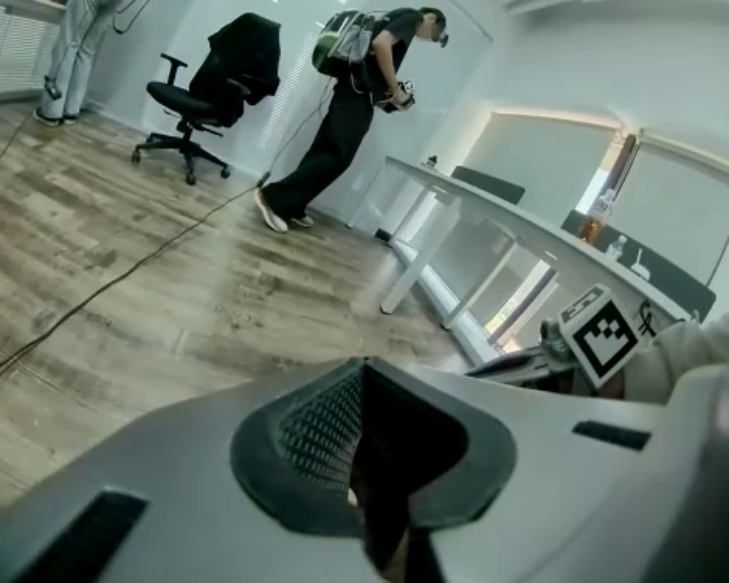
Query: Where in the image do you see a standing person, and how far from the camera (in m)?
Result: <352, 106>, 1.01 m
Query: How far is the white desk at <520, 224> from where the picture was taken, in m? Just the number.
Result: 0.65
